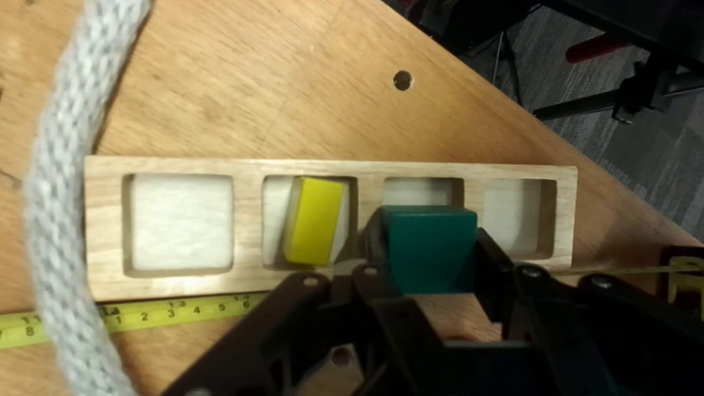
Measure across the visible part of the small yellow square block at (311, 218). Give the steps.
Real size ≈ 3.2 cm
Opposite edges: (303, 263), (320, 179)
Size in the image = sqrt((320 - 303)^2 + (263 - 179)^2) = 86 px
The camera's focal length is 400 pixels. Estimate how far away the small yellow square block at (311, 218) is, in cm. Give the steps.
Distance = focal length * real size / size in the image = 400 * 3.2 / 86 = 14.9 cm
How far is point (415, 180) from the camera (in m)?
0.187
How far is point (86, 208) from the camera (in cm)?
14.4
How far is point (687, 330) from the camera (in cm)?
9.8
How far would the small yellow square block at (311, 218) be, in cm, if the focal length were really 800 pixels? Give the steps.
Distance = focal length * real size / size in the image = 800 * 3.2 / 86 = 29.8 cm
